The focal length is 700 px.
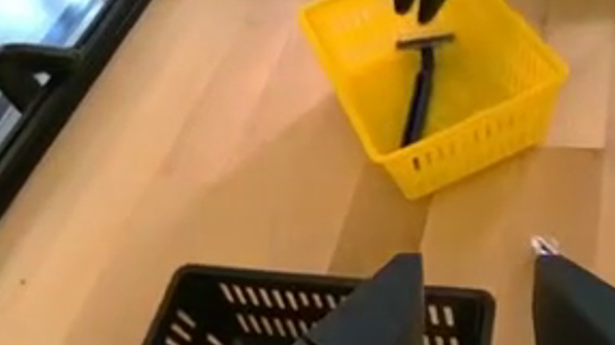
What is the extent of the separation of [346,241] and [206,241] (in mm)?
87

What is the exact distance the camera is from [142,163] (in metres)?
0.487

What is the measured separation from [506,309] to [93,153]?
31.1cm

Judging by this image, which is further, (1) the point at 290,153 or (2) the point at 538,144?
(1) the point at 290,153

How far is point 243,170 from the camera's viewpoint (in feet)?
1.488

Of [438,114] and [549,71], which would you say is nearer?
[549,71]

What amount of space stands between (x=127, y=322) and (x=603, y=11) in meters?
0.357

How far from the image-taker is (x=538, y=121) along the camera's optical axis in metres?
0.367

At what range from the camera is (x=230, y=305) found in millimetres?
352

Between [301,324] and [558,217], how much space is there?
0.146 metres

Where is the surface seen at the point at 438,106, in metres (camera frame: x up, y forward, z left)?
(0.042, 0.434, -0.083)

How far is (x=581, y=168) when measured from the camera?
37.3 centimetres

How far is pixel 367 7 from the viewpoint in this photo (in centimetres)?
45.3

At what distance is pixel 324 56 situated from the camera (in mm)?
415

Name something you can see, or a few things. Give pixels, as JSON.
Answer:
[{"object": "yellow plastic mesh bin", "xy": [444, 93]}]

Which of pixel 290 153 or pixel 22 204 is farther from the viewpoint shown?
pixel 22 204

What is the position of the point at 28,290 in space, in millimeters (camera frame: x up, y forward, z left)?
(-70, 444, 164)

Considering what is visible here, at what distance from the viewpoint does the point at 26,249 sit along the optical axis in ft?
1.532
